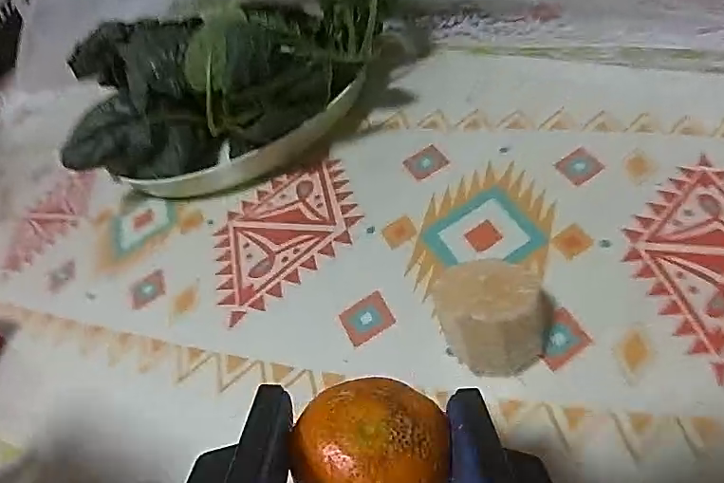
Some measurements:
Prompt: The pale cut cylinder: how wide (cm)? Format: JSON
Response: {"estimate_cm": 3.4}

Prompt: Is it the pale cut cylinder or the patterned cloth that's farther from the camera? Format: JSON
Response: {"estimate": "patterned cloth"}

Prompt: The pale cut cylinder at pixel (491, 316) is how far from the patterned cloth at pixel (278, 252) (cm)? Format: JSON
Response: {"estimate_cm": 11.6}

